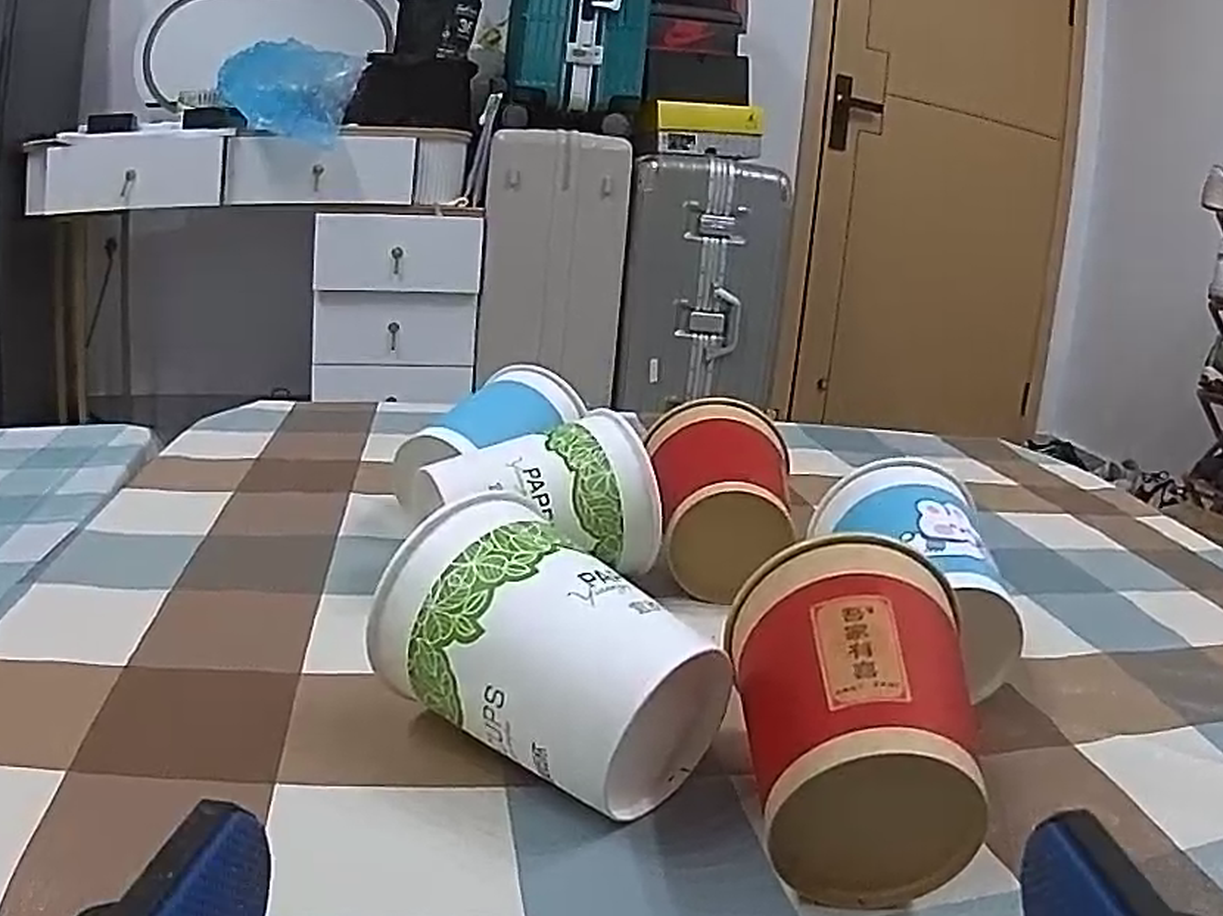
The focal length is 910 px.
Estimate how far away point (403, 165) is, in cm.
186.5
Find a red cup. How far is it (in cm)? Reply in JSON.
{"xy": [858, 714], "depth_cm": 20.6}
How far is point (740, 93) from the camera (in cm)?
225.0
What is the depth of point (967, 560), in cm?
30.3
